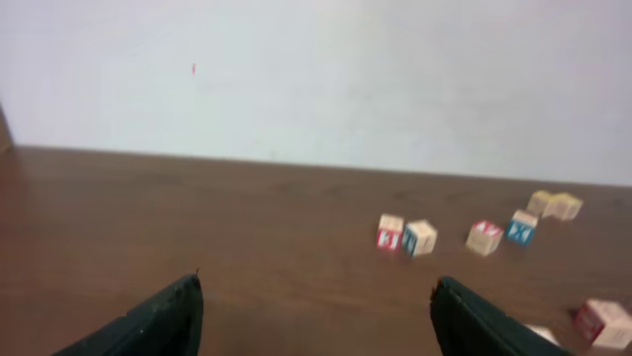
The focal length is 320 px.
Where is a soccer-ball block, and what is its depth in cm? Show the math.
Location: (420, 232)
Edges: (402, 241), (437, 234)
Apparent span = √((437 - 402)² + (241 - 234)²) = 36 px
True span ≈ 4.4 cm
Distance = focal length × true span / apparent span = 320 × 4.4 / 36 = 39.1 cm
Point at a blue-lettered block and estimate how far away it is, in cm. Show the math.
Location: (520, 228)
Edges: (516, 241), (526, 214)
Apparent span = √((526 - 516)² + (241 - 214)²) = 29 px
True span ≈ 4.3 cm
Distance = focal length × true span / apparent span = 320 × 4.3 / 29 = 47.4 cm
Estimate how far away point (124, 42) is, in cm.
52.6
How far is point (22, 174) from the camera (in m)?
0.511
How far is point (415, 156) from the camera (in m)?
0.628
